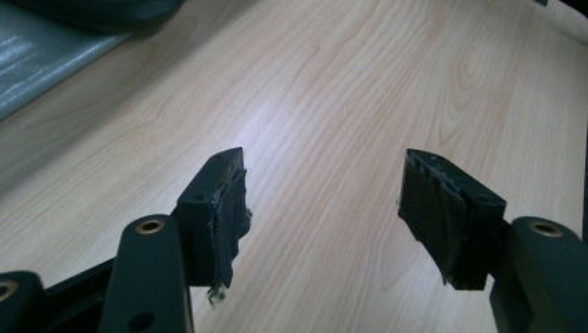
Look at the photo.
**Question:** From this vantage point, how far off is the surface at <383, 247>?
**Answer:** The surface at <383, 247> sits about 18.9cm away.

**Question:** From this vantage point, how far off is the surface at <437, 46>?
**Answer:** The surface at <437, 46> sits about 29.7cm away.

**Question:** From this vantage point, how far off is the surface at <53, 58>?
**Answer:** The surface at <53, 58> sits about 18.9cm away.

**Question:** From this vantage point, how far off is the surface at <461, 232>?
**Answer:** The surface at <461, 232> sits about 7.3cm away.

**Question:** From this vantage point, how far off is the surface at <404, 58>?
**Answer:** The surface at <404, 58> sits about 27.7cm away.

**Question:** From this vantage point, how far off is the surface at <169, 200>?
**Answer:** The surface at <169, 200> sits about 17.2cm away.

